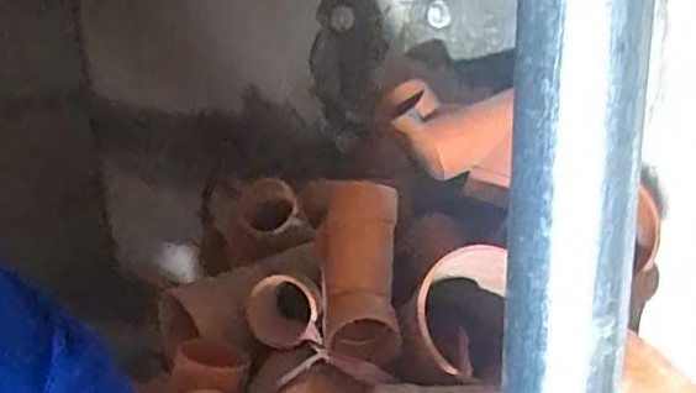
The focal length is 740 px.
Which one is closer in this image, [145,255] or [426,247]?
[426,247]

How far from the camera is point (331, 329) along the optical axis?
2.087 ft

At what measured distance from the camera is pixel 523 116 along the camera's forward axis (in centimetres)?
25.9

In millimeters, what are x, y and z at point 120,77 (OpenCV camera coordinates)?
(-430, -225, 1405)

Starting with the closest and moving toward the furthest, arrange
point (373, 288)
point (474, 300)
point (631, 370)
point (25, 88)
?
1. point (631, 370)
2. point (373, 288)
3. point (474, 300)
4. point (25, 88)

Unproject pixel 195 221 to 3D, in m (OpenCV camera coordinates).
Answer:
(-0.281, 0.047, 1.374)

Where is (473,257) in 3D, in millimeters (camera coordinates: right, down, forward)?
(105, 51, 626)

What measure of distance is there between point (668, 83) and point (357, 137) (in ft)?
1.394

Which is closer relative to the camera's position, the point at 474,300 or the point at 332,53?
the point at 474,300

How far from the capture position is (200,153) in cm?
133.4

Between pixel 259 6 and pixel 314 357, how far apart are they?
0.688 meters

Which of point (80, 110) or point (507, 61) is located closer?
point (507, 61)

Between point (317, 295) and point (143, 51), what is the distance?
0.874m

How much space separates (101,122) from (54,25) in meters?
0.206

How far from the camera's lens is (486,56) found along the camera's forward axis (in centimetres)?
94.5

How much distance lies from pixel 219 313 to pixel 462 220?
0.895ft

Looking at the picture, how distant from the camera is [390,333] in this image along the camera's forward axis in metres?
0.613

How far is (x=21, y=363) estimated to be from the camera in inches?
10.48

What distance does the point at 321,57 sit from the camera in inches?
44.64

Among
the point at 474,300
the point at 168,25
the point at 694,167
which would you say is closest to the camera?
the point at 474,300

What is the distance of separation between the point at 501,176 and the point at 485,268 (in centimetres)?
12.9

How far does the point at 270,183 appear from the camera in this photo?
0.817 meters

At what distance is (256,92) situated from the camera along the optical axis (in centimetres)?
121.6
